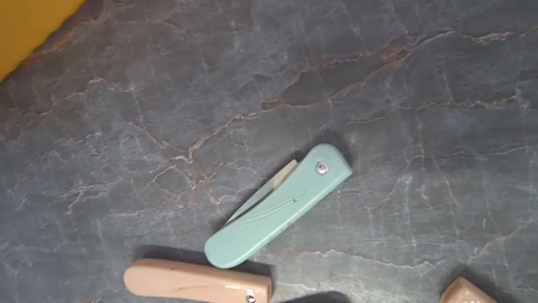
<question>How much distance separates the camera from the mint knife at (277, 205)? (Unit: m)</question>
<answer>0.151 m</answer>
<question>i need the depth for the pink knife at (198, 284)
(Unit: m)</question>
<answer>0.168 m</answer>
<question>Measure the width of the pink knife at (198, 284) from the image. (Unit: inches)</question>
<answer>0.8 in</answer>
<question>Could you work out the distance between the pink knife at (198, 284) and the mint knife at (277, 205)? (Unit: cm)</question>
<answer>6.9 cm</answer>
